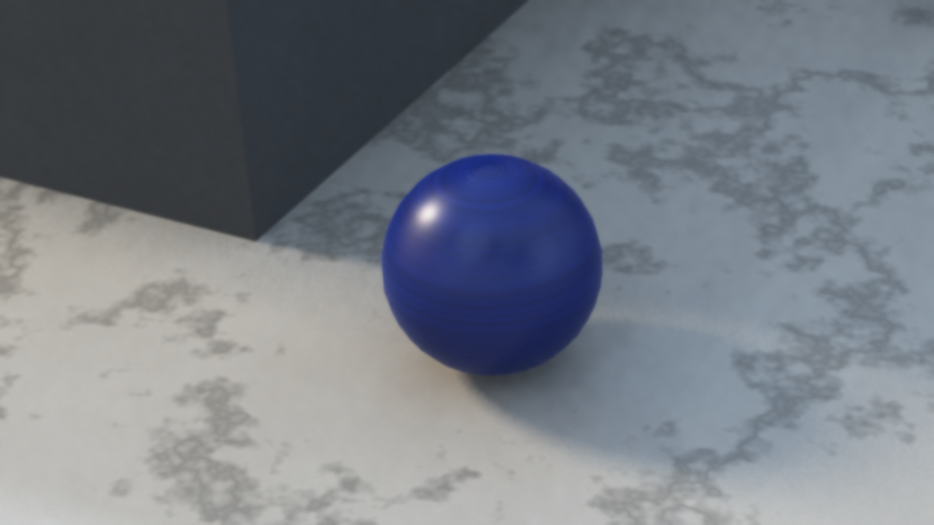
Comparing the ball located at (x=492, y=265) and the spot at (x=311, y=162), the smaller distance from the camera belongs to the ball located at (x=492, y=265).
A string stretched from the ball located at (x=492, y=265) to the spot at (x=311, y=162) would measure 10.0 cm.
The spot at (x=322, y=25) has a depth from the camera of 39.7 cm.
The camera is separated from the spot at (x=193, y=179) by 39.1 cm.
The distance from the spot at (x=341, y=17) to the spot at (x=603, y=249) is 8.2 cm.
